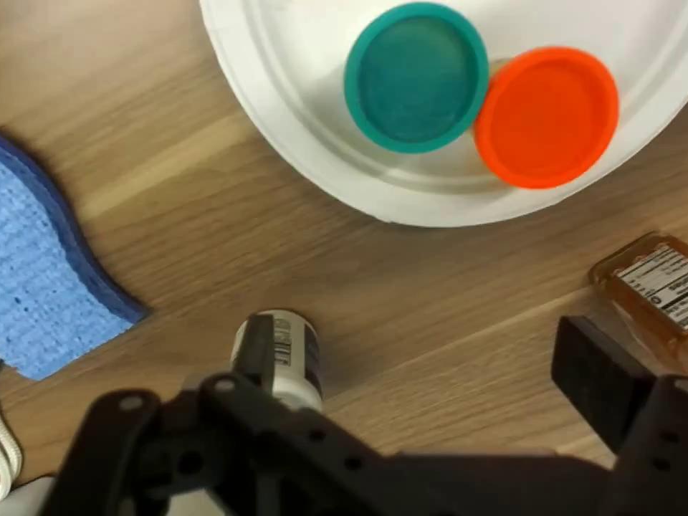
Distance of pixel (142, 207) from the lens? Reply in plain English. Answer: 25.3 centimeters or so.
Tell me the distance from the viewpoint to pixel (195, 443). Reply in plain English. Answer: I'd estimate 11.0 centimeters.
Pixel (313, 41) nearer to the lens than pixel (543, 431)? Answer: Yes
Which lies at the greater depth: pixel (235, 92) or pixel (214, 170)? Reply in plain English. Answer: Pixel (214, 170).
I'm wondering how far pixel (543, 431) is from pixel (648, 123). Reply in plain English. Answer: Somewhere around 19.2 centimeters.
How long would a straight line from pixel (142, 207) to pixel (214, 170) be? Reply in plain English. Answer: About 4.1 centimeters, straight-line.
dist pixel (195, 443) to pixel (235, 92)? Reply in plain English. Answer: It comes to 15.0 centimeters.
